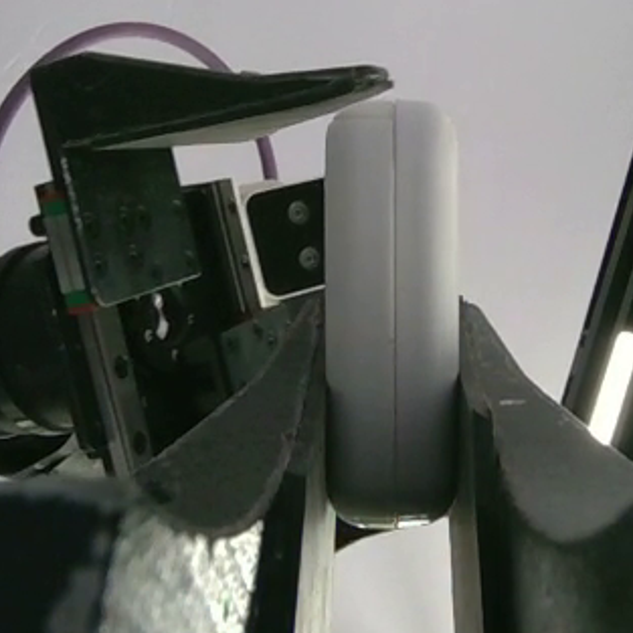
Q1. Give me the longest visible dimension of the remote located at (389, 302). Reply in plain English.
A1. Measured along its longest side, the remote located at (389, 302) is about 5.0 cm.

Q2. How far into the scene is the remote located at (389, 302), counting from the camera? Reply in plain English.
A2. The remote located at (389, 302) appears at a camera distance of 10.1 cm.

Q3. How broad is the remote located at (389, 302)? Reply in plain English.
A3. For the remote located at (389, 302), the width is 1.5 cm.

